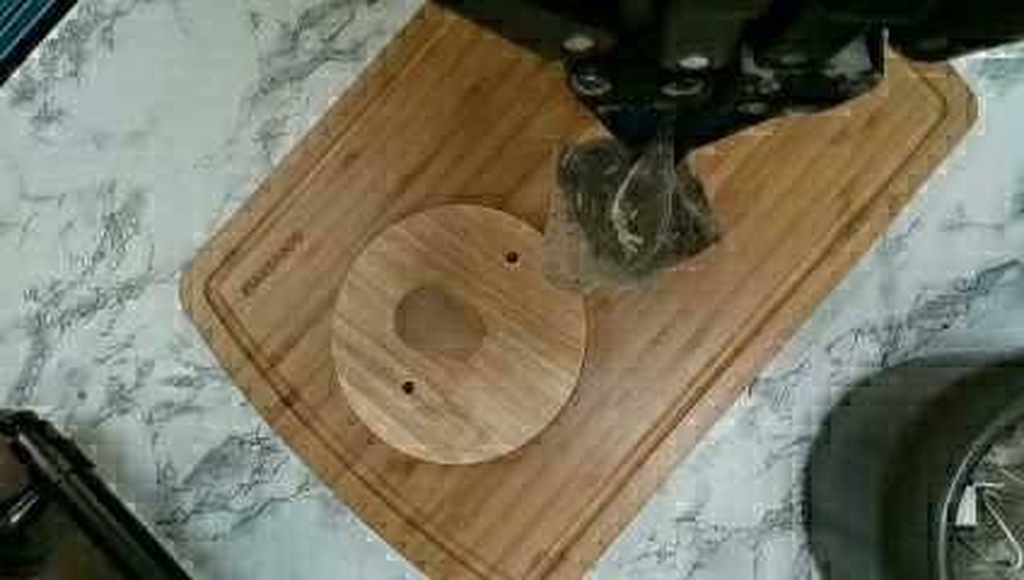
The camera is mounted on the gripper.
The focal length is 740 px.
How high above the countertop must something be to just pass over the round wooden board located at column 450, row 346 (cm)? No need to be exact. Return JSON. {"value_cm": 11}
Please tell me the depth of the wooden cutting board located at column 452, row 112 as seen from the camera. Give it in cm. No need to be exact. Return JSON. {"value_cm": 45}
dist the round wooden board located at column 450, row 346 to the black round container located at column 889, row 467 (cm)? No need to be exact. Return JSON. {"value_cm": 20}
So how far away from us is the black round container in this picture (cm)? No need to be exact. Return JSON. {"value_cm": 31}
